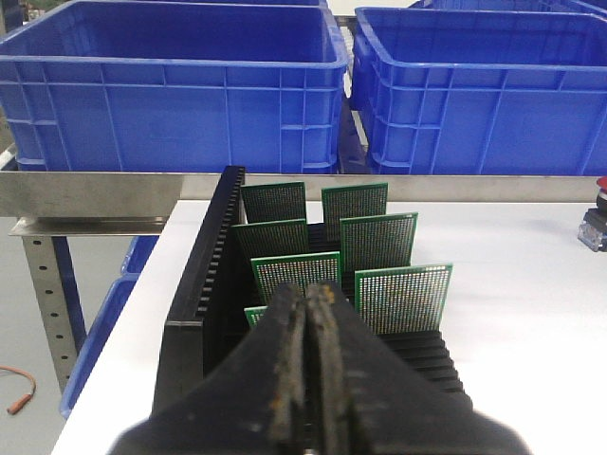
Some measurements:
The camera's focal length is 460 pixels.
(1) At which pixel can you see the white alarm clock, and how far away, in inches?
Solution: I don't see a white alarm clock.
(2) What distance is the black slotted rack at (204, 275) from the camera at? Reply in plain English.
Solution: The scene depth at the black slotted rack at (204, 275) is 11.6 inches.
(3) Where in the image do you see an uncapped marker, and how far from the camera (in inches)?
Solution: There isn't an uncapped marker in this view.
